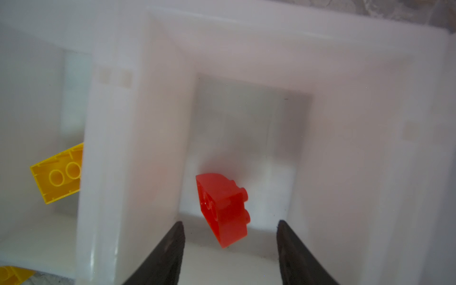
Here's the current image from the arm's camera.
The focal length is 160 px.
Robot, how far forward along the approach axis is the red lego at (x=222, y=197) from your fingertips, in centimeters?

1.5 cm

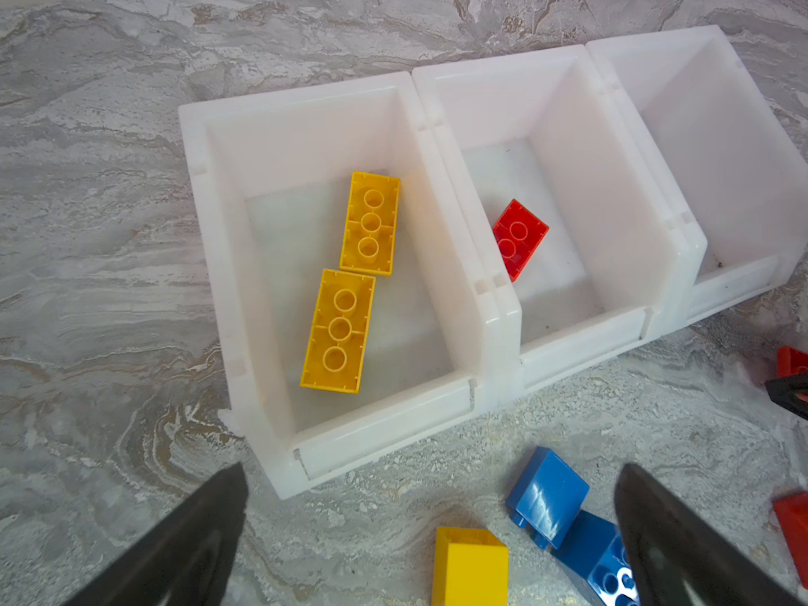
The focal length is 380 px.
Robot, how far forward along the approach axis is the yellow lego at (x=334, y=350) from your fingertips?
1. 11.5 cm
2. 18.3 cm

1. 11.5 cm

